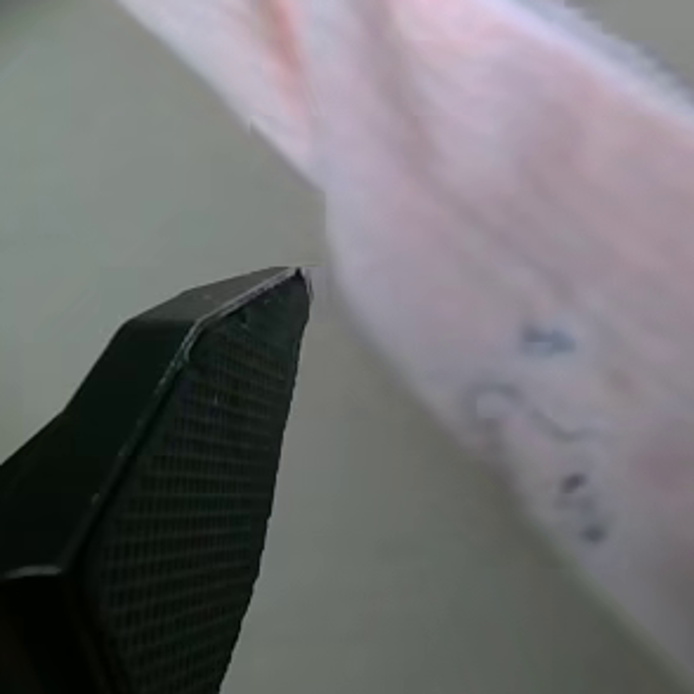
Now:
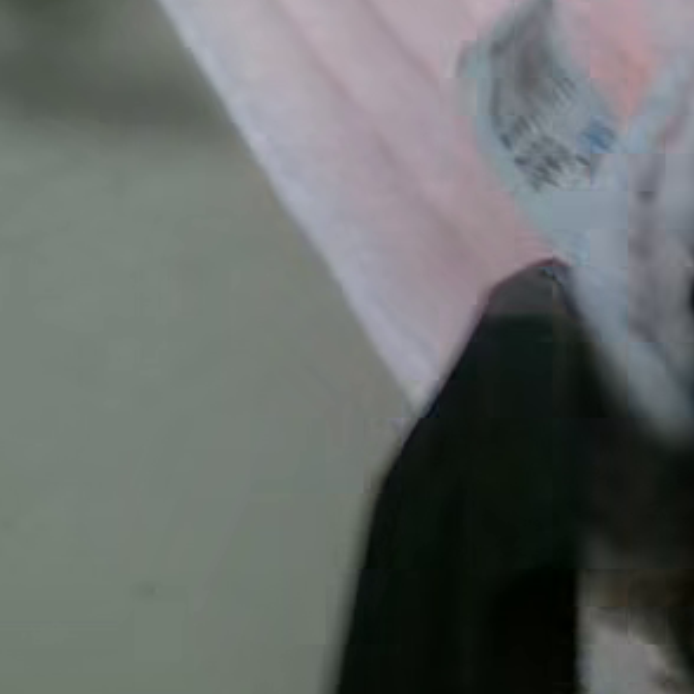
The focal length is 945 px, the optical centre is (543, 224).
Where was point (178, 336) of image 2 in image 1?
[162, 239]
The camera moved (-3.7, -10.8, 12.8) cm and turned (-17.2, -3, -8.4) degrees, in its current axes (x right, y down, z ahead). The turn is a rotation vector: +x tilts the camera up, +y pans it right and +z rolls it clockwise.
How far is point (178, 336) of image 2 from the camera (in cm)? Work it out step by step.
Match in image 1: (162, 239)
Lens distortion: small
Corrected for the turn = (162, 239) rotated by (17.2, 3, 8.4) degrees = (224, -104)
Parallax in y = -104 - 336 = -440 px
Pixels from centre = -104 - 224 = -328 px
Depth = (focal length * move down - pixels from centre * move ahead) / parallax = (945 * (-10.8) - (-328) * 12.8) / (-440) = (-10206 - (-4198.4)) / (-440) = -6007.6 / (-440) = 13.7 cm
